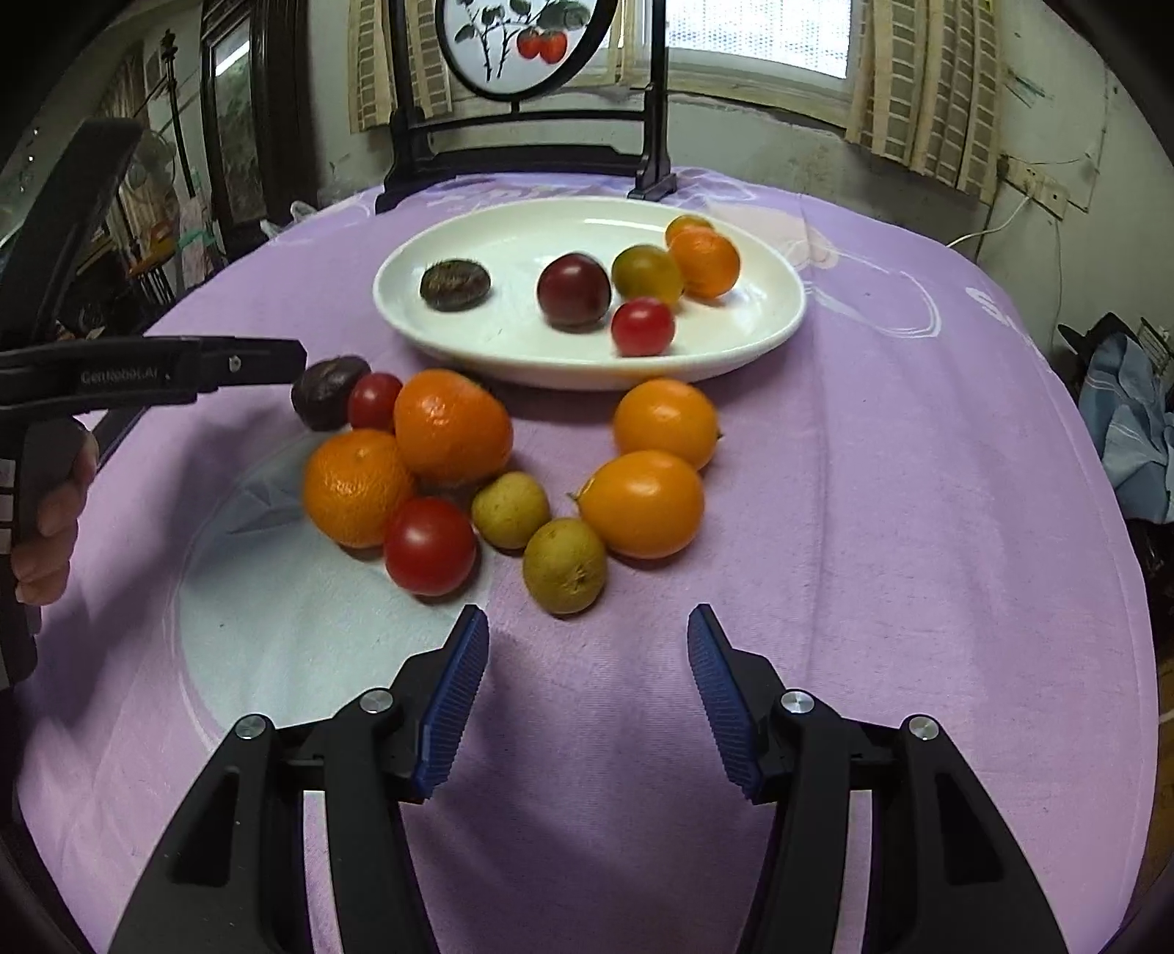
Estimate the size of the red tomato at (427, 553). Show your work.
Physical span ≈ 3.2 cm
Opposite edges: (414, 595), (446, 499)
Apparent span = √((446 − 414)² + (595 − 499)²) = 101 px
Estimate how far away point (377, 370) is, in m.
0.221
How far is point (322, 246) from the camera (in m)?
0.372
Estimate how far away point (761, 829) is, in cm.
9.5
